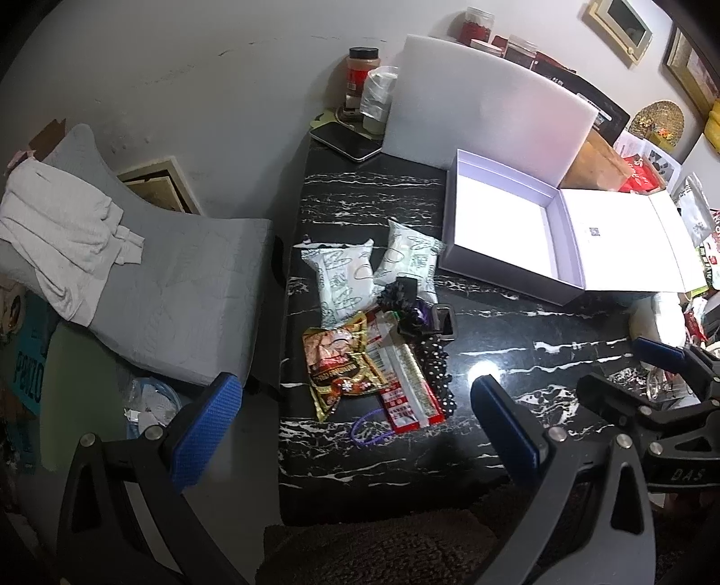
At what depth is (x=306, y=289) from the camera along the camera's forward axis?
1.281 feet

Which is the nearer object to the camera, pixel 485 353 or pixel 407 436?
pixel 407 436

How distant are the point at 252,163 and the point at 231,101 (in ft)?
0.77

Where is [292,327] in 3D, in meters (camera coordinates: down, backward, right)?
(0.047, -0.363, -0.083)

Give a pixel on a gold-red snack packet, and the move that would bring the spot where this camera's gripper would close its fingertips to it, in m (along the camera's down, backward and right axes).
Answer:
[340,362], offset (0.048, -0.188, -0.017)

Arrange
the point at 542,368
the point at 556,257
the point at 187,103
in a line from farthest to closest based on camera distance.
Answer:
the point at 187,103
the point at 556,257
the point at 542,368

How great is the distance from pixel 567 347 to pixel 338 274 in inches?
15.46

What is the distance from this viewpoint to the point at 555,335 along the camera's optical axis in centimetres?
36.6

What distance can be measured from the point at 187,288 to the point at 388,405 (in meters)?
0.73

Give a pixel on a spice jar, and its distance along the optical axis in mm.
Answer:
(362, 74), 487 mm

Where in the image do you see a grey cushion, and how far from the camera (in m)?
[171,279], 0.770 m

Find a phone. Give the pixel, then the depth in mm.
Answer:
[347, 142], 549 mm

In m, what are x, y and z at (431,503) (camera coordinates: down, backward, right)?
(0.261, -0.260, 0.095)

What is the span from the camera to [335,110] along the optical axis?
61.2cm

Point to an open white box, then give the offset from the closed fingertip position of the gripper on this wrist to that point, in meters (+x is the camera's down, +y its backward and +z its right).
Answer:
[500, 230], offset (-0.147, -0.317, 0.264)

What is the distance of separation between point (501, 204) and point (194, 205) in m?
1.05

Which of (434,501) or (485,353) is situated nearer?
(434,501)

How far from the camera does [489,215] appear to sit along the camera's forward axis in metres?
0.46

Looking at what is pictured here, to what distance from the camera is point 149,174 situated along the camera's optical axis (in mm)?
761

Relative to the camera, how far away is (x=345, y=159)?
528 millimetres

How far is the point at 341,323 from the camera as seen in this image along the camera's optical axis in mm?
368

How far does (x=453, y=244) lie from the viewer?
0.37 m

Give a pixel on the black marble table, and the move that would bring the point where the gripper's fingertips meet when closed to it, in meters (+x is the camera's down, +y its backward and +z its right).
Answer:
[495,324], offset (0.014, -0.241, 0.208)
